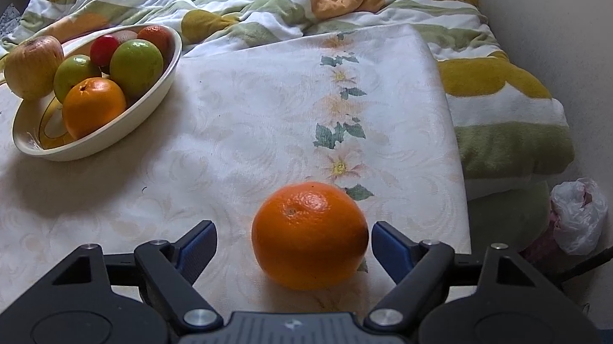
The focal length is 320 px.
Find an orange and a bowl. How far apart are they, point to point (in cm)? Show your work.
Orange: pixel (309, 230), depth ≈ 13.4 cm
Bowl: pixel (38, 132), depth ≈ 24.6 cm
Offset in the image plane ≈ 27.1 cm
Depth offset = 24.6 - 13.4 = 11.2 cm
Straight-line distance = √(offset in the image plane² + depth offset²) = √(27.1² + 11.2²) = 29.3 cm
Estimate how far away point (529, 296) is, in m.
0.052
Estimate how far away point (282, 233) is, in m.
0.137
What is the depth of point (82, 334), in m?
0.043
